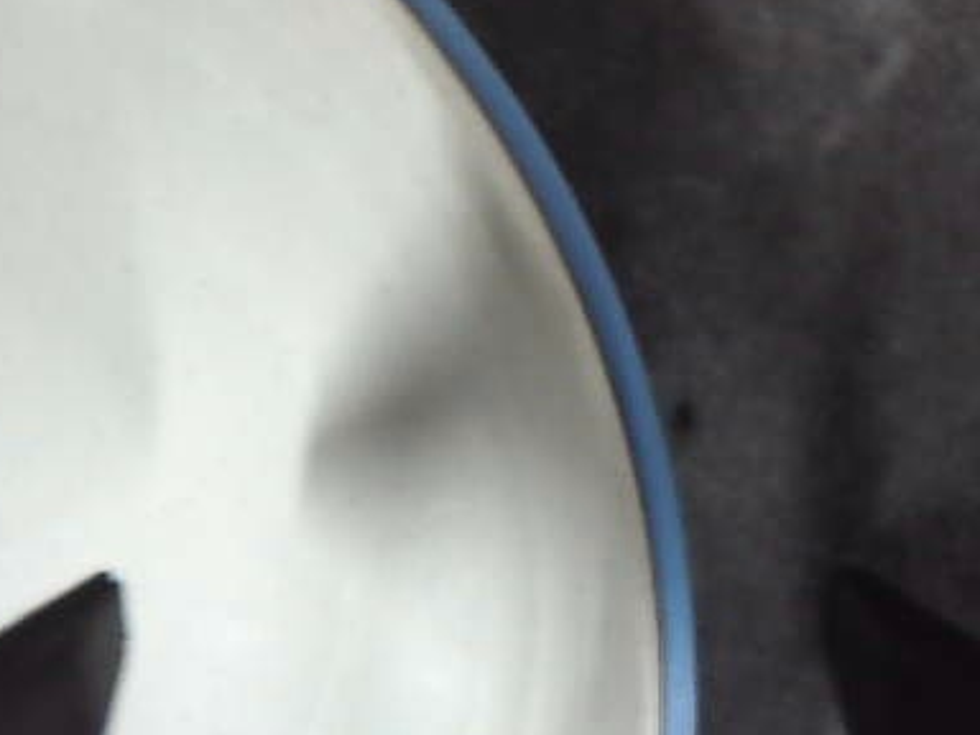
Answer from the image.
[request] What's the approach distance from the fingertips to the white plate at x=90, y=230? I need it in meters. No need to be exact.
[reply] 0.05
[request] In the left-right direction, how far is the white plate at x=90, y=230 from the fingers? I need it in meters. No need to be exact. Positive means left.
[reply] +0.05
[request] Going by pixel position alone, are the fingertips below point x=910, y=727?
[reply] no
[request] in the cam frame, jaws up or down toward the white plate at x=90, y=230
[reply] up
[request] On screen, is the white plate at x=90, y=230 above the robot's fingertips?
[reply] yes
